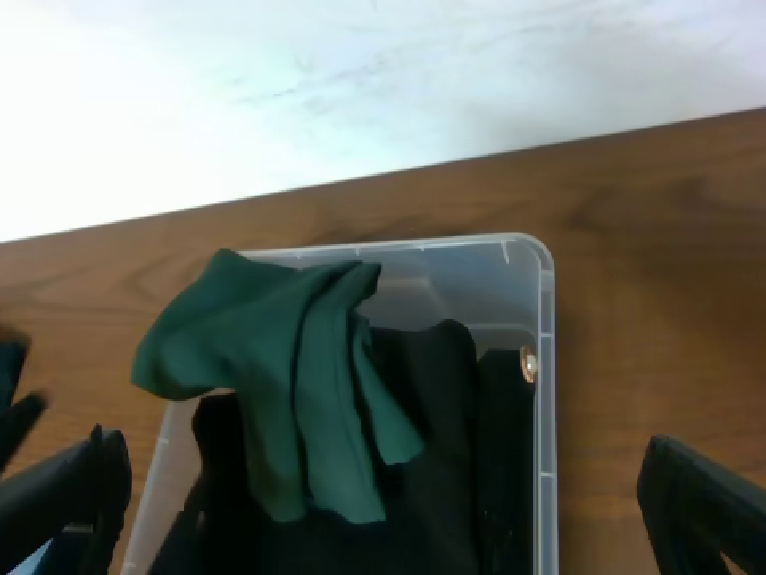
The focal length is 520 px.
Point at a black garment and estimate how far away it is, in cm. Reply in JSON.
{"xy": [503, 440], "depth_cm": 31.4}
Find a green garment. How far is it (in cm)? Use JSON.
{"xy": [262, 333], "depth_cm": 34.6}
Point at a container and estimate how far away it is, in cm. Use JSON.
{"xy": [474, 280], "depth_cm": 39.6}
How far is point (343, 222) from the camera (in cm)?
57.6
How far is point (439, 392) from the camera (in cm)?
31.3
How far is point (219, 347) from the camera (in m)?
0.355
